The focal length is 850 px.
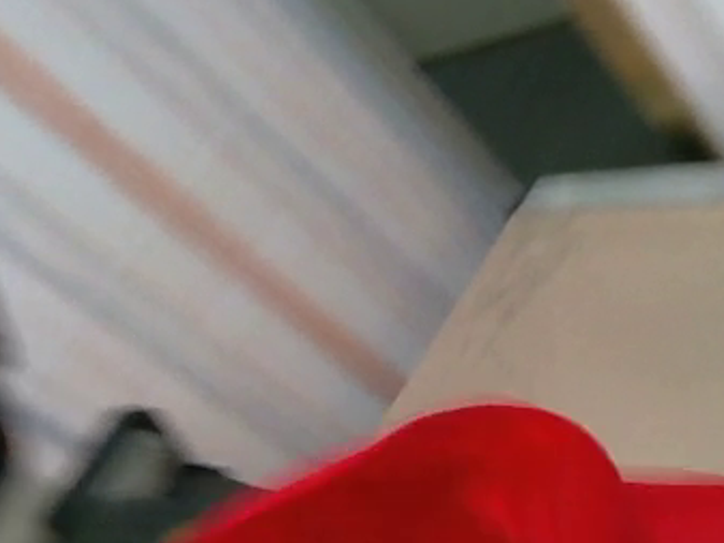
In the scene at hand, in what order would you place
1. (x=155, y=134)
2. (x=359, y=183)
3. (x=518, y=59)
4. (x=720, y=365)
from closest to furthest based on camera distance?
(x=720, y=365)
(x=155, y=134)
(x=359, y=183)
(x=518, y=59)

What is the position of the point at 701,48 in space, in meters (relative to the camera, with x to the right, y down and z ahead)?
(0.291, -0.191, 0.721)

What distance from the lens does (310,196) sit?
0.868 meters

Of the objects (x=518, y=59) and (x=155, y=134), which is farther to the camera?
(x=518, y=59)

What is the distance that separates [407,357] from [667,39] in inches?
16.36

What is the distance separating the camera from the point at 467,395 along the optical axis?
30.31 inches

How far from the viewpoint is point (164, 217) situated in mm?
797

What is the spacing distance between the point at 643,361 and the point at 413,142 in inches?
15.19

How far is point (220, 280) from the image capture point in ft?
2.710

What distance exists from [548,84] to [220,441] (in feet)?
7.463

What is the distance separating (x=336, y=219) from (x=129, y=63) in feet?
0.807

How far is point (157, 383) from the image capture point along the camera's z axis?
798 millimetres

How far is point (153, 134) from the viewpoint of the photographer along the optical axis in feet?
2.594

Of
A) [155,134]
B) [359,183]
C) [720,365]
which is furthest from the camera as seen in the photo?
[359,183]

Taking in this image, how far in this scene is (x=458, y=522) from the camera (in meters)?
0.106

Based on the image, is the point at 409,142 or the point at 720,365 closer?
the point at 720,365

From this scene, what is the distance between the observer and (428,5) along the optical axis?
337.7 centimetres

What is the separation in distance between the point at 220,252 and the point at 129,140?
5.11 inches

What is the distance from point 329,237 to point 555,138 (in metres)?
1.831

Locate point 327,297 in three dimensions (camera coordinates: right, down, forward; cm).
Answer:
(-3.5, 2.8, 88.2)

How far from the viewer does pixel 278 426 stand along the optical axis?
85.7 cm

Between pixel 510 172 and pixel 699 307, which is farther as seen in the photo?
pixel 510 172

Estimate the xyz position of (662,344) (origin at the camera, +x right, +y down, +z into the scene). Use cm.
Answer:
(23.2, 5.6, 63.6)
